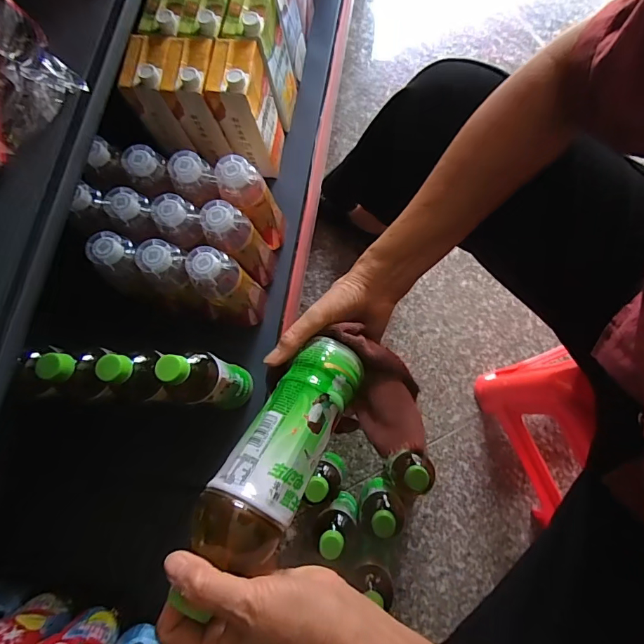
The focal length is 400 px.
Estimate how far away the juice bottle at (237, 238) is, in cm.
60.7
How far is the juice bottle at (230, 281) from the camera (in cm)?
58.4
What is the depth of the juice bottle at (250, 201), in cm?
61.8
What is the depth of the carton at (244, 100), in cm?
65.5
